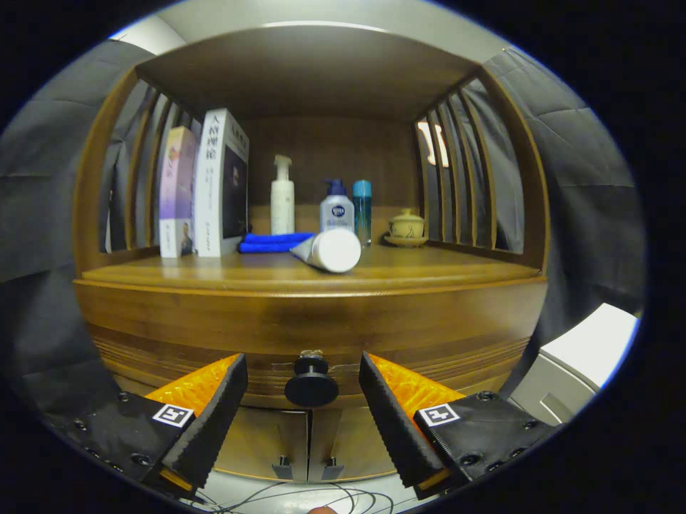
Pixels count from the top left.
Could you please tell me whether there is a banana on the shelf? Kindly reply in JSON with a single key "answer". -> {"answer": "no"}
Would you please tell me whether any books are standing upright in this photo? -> Yes, there are books standing upright on the left.
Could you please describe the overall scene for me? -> A fisheye view shows a wooden cabinet with an open shelf holding upright books, several bottles, something blue, a white tube and a small lidded cup on a saucer. Two gripper jaws with orange surfaces and square printed markers reach in from the bottom. Dark, wrinkled material hangs on both sides.
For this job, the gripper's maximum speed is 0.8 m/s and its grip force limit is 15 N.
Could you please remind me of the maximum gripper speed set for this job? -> 0.8 m/s
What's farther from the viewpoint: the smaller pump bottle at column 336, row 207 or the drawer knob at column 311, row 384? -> The smaller pump bottle
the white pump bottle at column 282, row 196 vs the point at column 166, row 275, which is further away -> The white pump bottle
